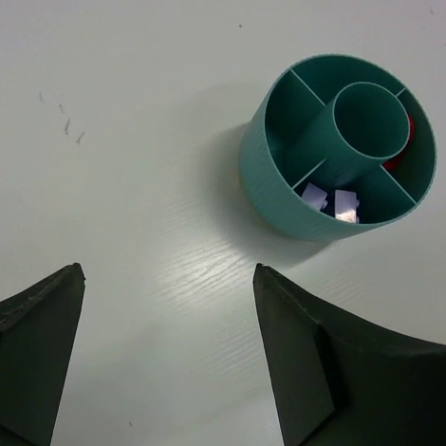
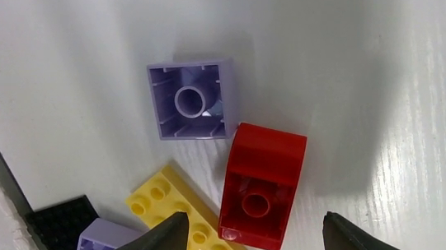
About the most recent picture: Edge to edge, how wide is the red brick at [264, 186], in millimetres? roughly 32 millimeters
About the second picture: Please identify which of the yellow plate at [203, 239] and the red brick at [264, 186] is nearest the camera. That's the red brick.
